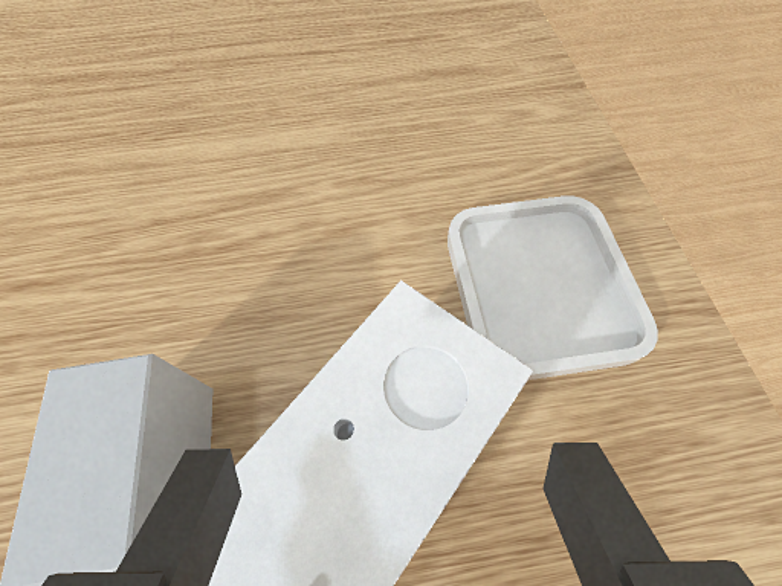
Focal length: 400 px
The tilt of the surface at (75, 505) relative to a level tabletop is 0 deg.
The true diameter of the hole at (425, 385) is 3.6 centimeters.
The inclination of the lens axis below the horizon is 63 deg.
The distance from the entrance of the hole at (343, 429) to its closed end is 1.2 centimeters.
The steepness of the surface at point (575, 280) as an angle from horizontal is 0 deg.
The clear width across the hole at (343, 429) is 0.8 centimeters.
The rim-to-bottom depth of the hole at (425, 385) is 0.3 centimeters.
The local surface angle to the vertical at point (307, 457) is 90 deg.
